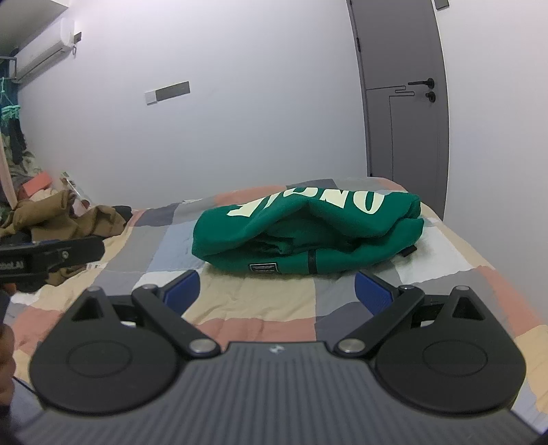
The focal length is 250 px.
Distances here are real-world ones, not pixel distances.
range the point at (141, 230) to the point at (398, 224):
0.80 m
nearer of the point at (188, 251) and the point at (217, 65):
The point at (188, 251)
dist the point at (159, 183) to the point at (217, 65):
0.98 m
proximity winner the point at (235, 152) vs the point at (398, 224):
The point at (398, 224)
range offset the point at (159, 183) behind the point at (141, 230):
1.02 m
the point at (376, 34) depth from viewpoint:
1.26 m
